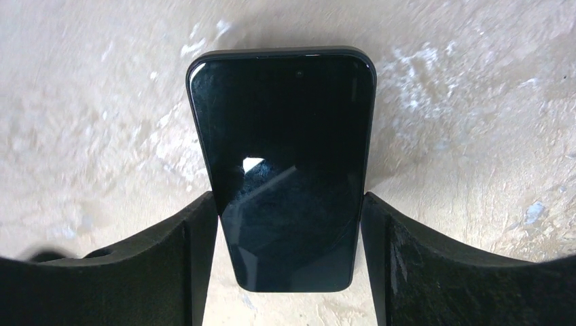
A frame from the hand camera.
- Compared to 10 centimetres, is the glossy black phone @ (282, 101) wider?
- no
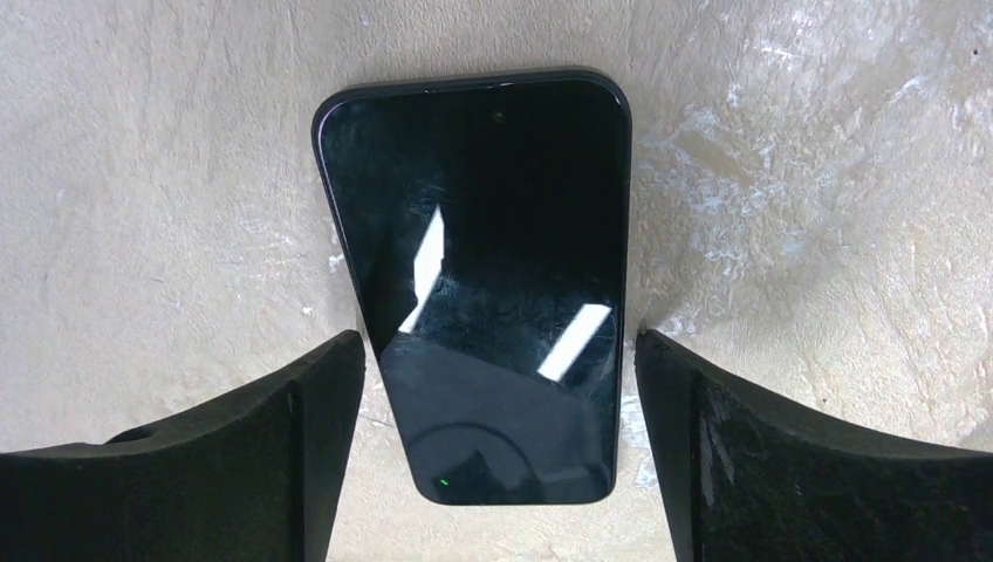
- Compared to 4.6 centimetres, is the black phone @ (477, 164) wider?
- yes
